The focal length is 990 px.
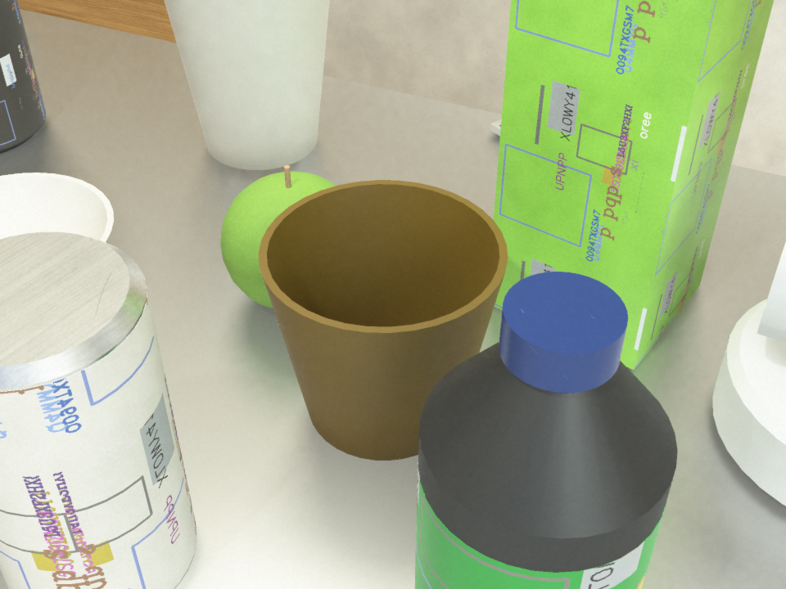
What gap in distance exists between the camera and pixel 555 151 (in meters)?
0.389

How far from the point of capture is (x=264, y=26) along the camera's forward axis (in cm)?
48.1

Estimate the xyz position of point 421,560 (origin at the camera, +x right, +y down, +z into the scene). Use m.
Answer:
(0.008, 0.078, 0.290)

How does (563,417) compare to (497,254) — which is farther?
(497,254)

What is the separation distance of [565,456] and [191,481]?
0.187 meters

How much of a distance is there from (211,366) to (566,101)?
7.31 inches

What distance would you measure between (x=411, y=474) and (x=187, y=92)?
32.9 centimetres

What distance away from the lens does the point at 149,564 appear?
0.321 m

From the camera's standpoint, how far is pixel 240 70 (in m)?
0.498

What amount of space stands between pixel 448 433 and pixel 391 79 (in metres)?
0.823

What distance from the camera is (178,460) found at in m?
0.323

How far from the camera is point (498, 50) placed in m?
0.965

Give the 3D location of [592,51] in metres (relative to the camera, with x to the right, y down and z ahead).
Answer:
(0.071, -0.087, 0.355)

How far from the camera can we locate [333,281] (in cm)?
40.7

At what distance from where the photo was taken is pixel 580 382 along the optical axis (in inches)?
9.23

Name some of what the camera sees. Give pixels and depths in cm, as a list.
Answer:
- cup (380, 281): 41.5 cm

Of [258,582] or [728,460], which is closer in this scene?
[258,582]
